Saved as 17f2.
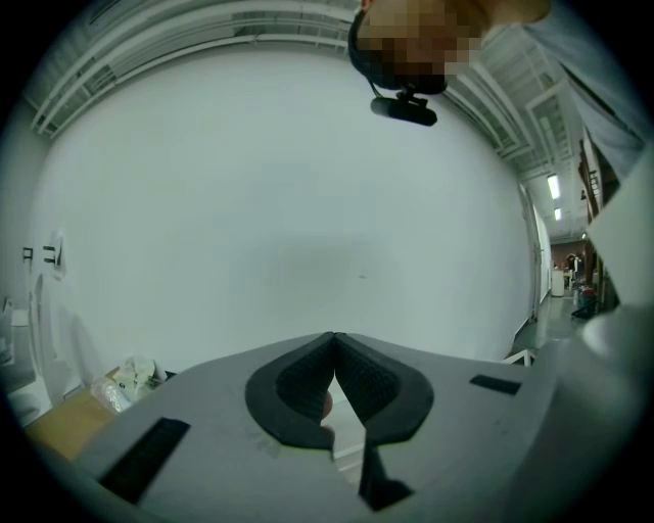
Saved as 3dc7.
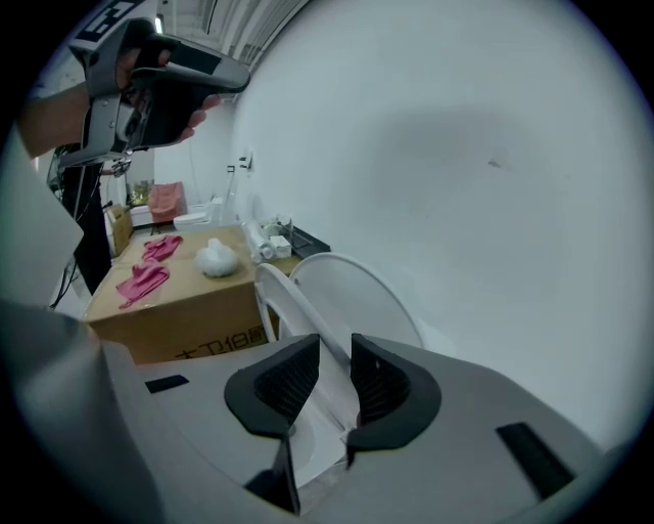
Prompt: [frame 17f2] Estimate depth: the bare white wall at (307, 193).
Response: 45.8 cm, roughly.

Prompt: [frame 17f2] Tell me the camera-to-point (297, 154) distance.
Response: I'd say 45.7 cm.

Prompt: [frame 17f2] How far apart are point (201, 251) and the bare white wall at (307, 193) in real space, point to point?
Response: That's roughly 37.0 cm.

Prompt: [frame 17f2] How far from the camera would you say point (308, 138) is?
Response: About 46.9 cm.

